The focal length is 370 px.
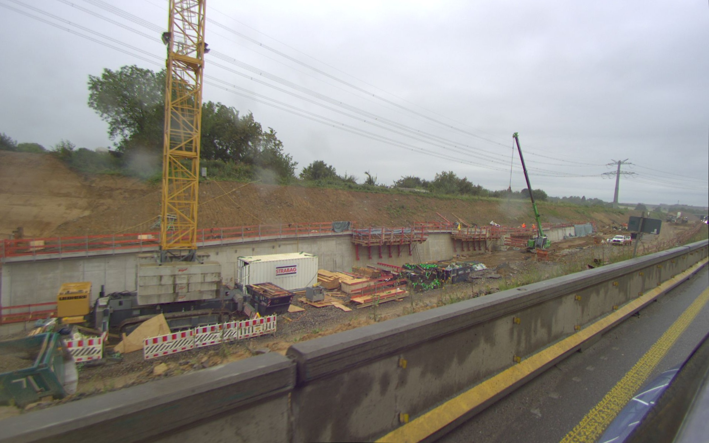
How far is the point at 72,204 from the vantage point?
1628 inches

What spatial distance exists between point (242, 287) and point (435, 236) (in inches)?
1324

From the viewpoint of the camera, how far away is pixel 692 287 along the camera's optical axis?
26.2 ft

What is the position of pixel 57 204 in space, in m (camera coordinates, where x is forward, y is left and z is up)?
(41.25, 32.86, 1.38)

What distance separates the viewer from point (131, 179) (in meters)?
45.1

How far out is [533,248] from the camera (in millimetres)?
57491

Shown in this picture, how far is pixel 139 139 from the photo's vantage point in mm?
49509

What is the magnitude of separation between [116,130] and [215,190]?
654 inches

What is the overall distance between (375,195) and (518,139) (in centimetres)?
2186

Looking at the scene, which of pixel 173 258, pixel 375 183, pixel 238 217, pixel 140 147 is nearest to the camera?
pixel 173 258

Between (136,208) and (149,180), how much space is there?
11854mm

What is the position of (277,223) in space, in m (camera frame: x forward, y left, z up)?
(36.28, 7.14, -0.61)

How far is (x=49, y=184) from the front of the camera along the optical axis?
1725 inches

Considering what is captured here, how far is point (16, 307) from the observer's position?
80.3 ft

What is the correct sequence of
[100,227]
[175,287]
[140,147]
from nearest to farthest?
1. [175,287]
2. [100,227]
3. [140,147]

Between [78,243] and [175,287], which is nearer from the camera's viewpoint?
[175,287]

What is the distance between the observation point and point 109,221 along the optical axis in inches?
1261

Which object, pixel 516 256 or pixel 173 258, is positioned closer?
pixel 173 258

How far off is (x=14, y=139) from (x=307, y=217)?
189ft

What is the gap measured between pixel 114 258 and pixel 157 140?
34406 millimetres

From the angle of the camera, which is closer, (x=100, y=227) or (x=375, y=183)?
(x=100, y=227)

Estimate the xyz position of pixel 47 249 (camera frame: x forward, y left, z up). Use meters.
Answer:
(27.26, 22.45, -2.33)

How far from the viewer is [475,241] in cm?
5927
